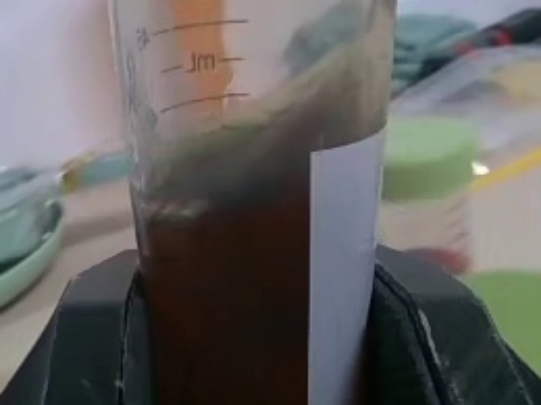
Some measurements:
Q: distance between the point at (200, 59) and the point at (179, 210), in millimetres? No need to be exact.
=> 14mm.
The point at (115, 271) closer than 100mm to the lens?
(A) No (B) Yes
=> B
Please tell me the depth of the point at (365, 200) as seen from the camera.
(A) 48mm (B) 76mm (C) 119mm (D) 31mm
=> B
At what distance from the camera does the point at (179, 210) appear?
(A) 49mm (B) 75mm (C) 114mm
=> B
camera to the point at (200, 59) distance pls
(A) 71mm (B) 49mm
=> A
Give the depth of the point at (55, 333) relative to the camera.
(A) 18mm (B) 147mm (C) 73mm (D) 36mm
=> C
